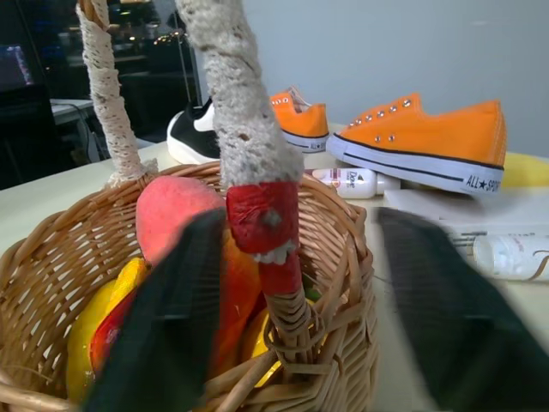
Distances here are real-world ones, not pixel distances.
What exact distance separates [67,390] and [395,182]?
342 mm

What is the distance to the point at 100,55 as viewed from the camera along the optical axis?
0.195 meters

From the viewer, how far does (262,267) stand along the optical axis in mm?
86

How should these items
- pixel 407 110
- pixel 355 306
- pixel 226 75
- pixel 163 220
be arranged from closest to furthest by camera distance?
pixel 226 75
pixel 355 306
pixel 163 220
pixel 407 110

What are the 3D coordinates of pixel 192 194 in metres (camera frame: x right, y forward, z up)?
(-0.047, 0.204, 0.007)

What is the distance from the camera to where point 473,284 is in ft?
0.218

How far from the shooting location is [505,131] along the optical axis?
291 mm

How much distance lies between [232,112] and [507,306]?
0.069 m

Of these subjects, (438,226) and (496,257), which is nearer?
(438,226)

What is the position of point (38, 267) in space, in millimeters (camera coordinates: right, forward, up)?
(-129, 187, -35)

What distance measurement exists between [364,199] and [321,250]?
0.192 m

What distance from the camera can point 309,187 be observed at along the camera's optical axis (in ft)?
0.689

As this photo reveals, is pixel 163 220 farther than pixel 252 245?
Yes

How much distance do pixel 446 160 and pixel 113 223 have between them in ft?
0.895

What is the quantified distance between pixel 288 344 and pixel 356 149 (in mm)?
333

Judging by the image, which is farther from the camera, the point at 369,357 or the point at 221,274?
the point at 369,357

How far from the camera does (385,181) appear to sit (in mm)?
384

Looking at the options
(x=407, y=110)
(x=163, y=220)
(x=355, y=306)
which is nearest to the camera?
(x=355, y=306)

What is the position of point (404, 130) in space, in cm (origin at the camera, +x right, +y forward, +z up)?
(13.8, 34.7, 7.7)

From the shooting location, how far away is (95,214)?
225mm

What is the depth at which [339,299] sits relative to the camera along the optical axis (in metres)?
0.123

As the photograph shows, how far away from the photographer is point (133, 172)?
0.772 feet

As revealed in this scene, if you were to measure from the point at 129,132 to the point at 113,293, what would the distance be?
0.106 metres
